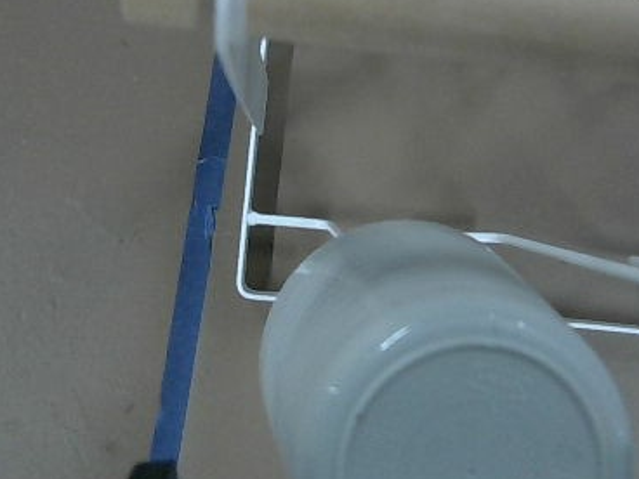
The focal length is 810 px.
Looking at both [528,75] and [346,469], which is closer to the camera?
[346,469]

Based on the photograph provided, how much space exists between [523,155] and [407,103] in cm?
4.5

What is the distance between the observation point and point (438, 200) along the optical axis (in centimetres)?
28.1

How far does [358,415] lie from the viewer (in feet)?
0.427

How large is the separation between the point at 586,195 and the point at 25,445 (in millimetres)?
213

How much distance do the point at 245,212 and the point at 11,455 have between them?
0.115 metres

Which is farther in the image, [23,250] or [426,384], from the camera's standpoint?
[23,250]

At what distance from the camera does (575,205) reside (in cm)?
28.2

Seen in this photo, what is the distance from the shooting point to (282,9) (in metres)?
0.110

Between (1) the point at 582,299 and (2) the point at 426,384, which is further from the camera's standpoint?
(1) the point at 582,299

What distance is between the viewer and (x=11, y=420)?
28.6 centimetres

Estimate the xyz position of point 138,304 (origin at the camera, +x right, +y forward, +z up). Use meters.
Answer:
(-0.062, 0.284, -0.022)

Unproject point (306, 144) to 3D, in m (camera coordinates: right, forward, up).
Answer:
(-0.005, 0.280, 0.033)

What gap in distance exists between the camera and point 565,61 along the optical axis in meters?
0.114

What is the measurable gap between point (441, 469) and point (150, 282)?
0.566 feet

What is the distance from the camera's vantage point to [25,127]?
0.917 feet

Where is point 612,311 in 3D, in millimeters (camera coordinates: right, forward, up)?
(104, 285, -26)

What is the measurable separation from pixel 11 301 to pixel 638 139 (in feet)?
0.741

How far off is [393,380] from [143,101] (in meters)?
0.181

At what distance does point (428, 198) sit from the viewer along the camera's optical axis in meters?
0.281

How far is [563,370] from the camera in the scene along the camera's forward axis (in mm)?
130
